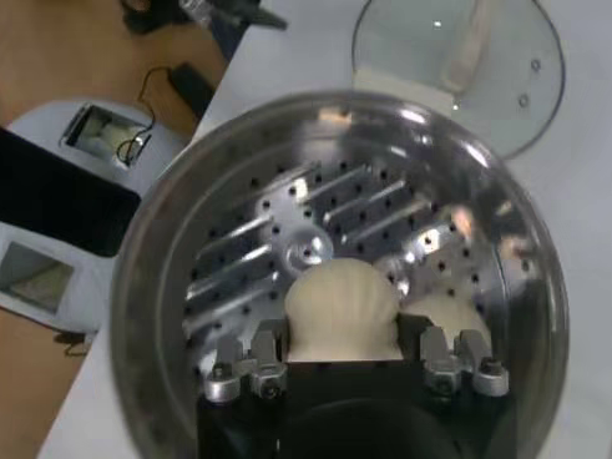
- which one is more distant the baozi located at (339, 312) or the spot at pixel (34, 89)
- the spot at pixel (34, 89)
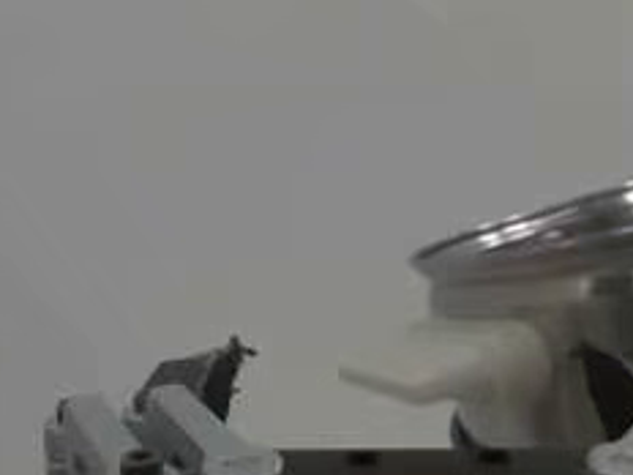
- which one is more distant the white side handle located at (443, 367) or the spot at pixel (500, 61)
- the spot at pixel (500, 61)
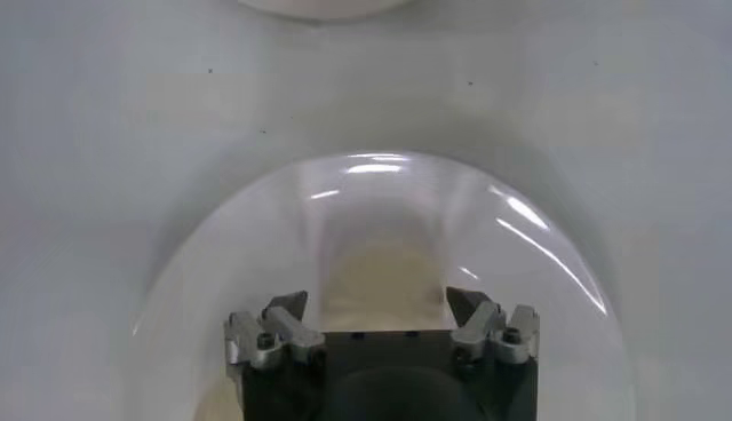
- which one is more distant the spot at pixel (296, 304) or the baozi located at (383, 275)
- the baozi located at (383, 275)
